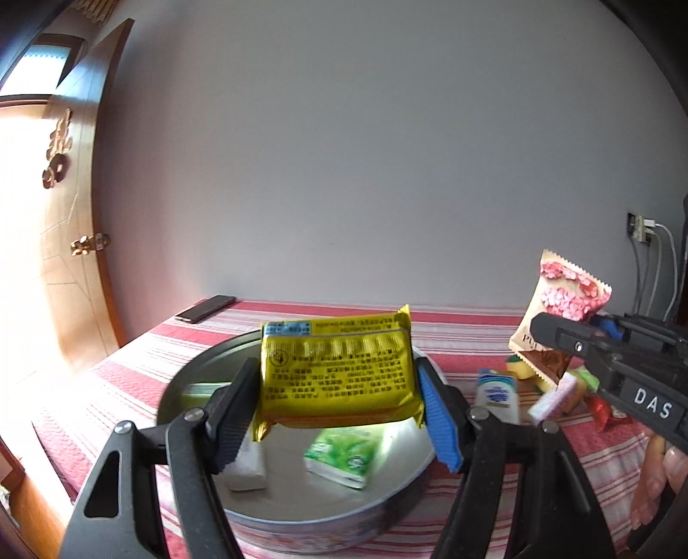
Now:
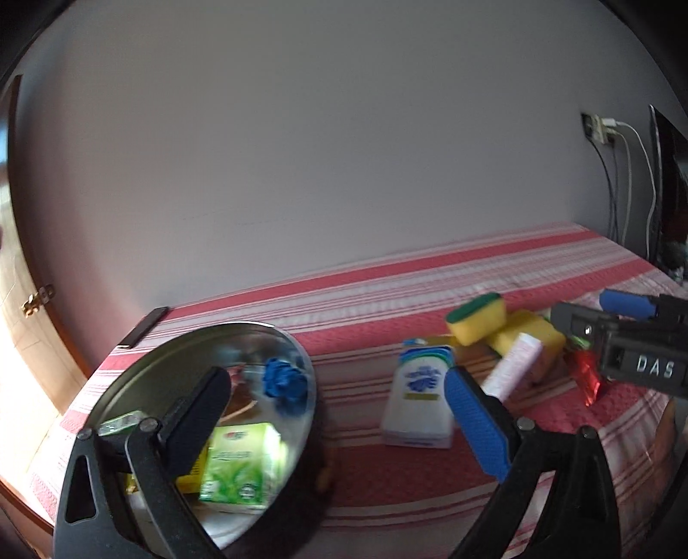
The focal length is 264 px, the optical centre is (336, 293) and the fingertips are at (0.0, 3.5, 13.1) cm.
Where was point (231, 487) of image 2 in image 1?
[343, 454]
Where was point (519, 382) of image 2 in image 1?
[554, 410]
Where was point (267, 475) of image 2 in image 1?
[378, 452]
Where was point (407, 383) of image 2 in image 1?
[487, 395]
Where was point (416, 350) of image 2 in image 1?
[490, 376]
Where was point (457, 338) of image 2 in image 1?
[517, 373]
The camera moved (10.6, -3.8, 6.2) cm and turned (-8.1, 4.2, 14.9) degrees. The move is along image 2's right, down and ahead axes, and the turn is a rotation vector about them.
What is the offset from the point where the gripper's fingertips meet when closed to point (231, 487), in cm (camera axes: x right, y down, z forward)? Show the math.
In image 1: (343, 454)
Lens distortion: too large to triangulate
Depth by eye ≈ 13.3 cm
Right of the camera ≈ -7.1 cm
Down from the camera ≈ 13.2 cm
Offset = (right, down, depth) - fingertips = (-7.1, 13.2, 13.3) - (0.0, 3.5, 13.1) = (-7.1, 9.7, 0.2) cm
Would the fingertips close on that exact spot? no
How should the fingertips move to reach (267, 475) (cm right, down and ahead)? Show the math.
In image 1: (378, 452)
Lens distortion: too large to triangulate
Depth by eye ≈ 14.9 cm
Right of the camera ≈ -4.8 cm
Down from the camera ≈ 12.8 cm
Offset = (right, down, depth) - fingertips = (-4.8, 12.8, 14.9) - (0.0, 3.5, 13.1) = (-4.8, 9.3, 1.8) cm
Would the fingertips close on that exact spot? no
